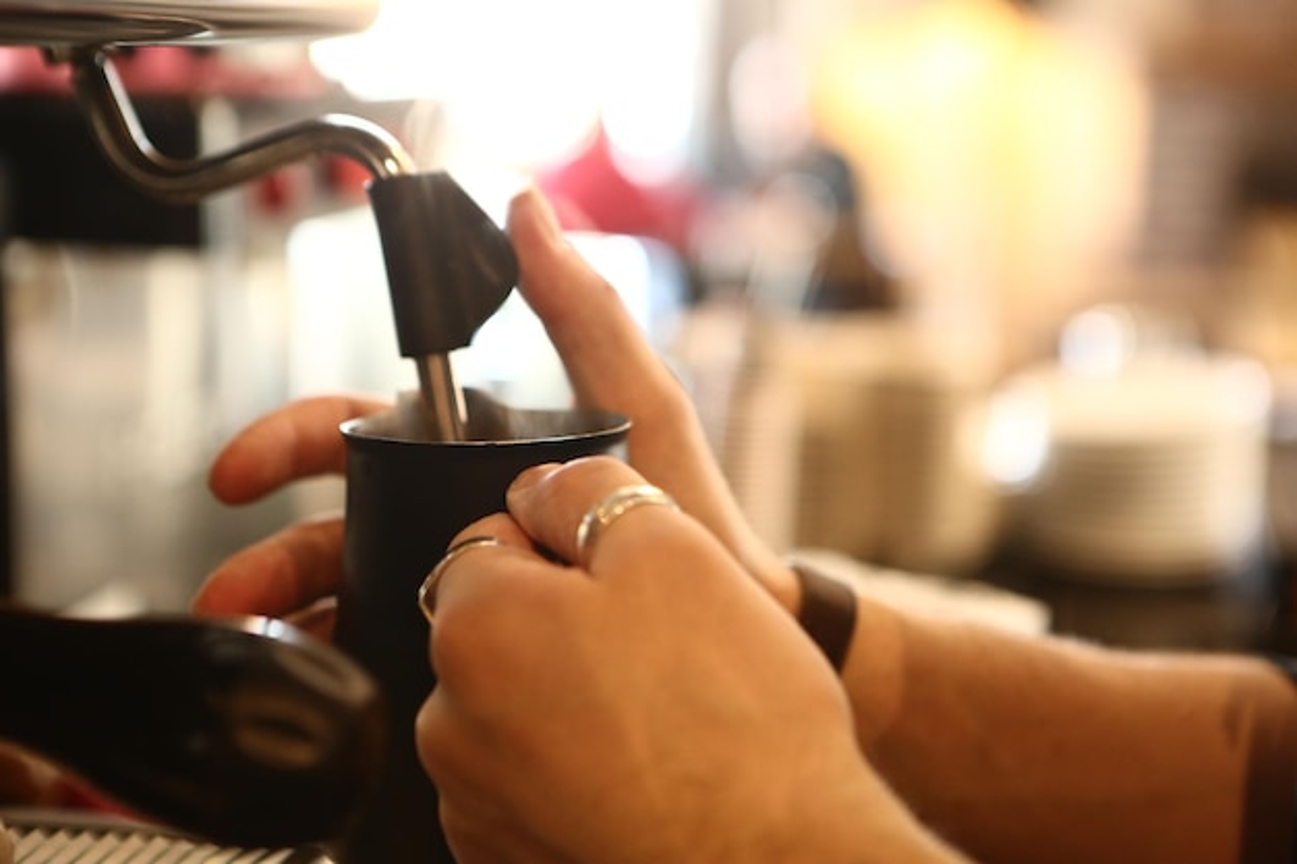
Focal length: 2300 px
Checking: how far is the silver ring located at (614, 512) from my camera right now? A rough figure will do.
49 centimetres
Which of the two, the surface at (1269, 676) or the surface at (21, 703), is further from the camera?
the surface at (1269, 676)
Give the depth of the black wristband relative to the camera. A rough figure will do.
66 centimetres
Q: distance between the silver ring located at (614, 512) and the black wristband located at (827, 614)? A rough figure will do.
19 centimetres
What depth does the camera see the surface at (30, 1) at? A rough figure will do.
45 centimetres
What's the depth to the surface at (390, 635)? A rough figure will do.
51 centimetres
